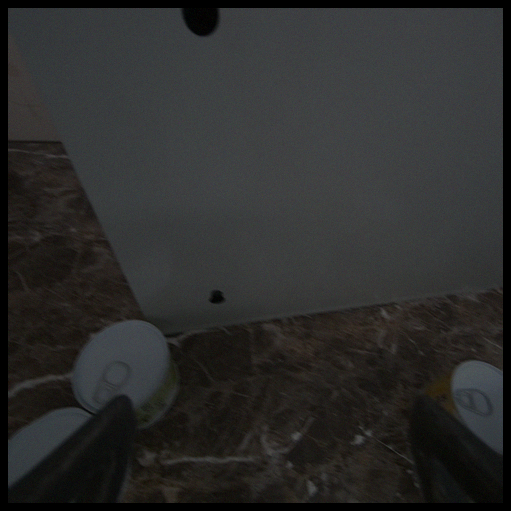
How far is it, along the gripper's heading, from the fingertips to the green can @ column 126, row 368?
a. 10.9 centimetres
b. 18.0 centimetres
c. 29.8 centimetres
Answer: a.
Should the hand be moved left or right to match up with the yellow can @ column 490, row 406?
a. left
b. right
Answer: b.
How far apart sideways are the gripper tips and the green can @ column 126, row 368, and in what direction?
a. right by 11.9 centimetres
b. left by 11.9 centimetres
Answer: b.
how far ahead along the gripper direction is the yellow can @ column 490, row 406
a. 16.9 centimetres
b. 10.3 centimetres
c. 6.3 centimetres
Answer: b.
